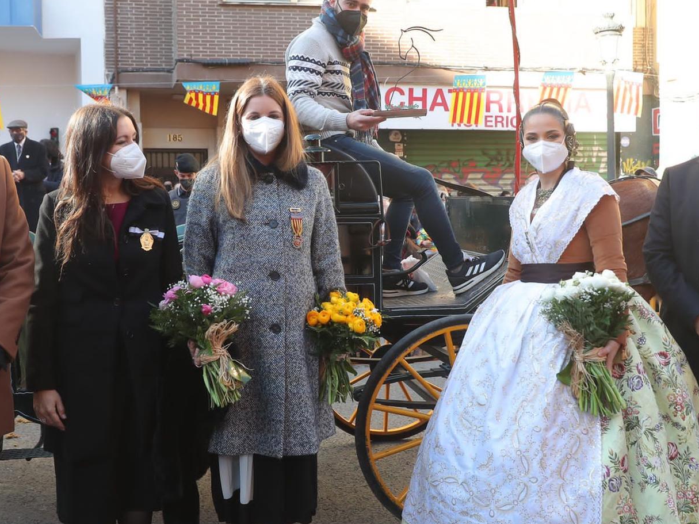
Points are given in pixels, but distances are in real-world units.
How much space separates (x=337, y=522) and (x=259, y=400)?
46.0 inches

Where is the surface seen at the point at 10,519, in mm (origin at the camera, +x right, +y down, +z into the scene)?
(-1687, 1281, 3903)

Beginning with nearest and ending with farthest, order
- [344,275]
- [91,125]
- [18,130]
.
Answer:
[91,125], [344,275], [18,130]

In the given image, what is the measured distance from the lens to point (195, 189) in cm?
317

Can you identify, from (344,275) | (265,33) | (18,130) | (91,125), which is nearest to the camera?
(91,125)

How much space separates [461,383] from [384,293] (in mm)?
1466

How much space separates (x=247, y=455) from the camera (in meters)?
3.12

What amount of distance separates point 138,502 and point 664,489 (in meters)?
1.87

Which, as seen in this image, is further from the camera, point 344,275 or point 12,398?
point 344,275

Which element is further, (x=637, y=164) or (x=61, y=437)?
(x=637, y=164)

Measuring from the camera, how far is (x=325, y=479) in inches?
179

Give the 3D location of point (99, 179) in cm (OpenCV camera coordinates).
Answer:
(-91, -30, 288)

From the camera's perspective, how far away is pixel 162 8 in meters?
14.3

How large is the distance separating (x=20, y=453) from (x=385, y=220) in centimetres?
224

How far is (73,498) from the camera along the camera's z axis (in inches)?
110

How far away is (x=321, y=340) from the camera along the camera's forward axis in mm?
3163

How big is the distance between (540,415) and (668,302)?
2.62 ft

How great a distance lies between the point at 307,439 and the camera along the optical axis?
123 inches

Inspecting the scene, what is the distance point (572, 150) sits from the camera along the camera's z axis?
3.41 meters

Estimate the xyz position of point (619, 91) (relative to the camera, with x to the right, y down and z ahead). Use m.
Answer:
(4.81, -3.04, 14.80)

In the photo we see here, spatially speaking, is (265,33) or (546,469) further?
(265,33)

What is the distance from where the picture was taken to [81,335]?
2.81 meters

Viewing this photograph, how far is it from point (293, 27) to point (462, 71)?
3187 mm
